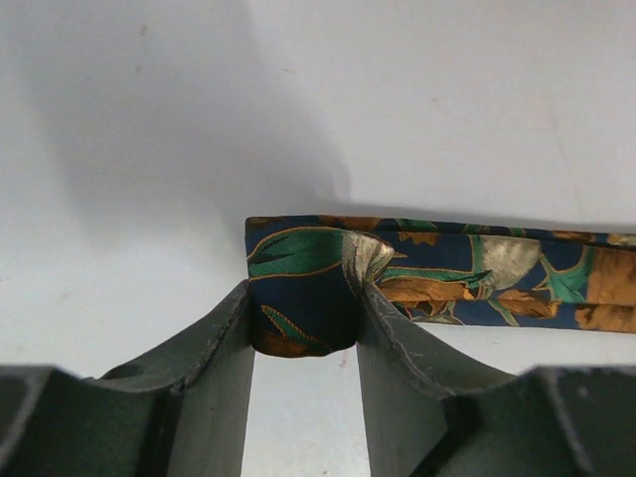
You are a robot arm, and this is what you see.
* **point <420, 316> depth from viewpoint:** 20 cm
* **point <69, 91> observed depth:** 15 cm
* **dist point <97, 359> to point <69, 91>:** 10 cm
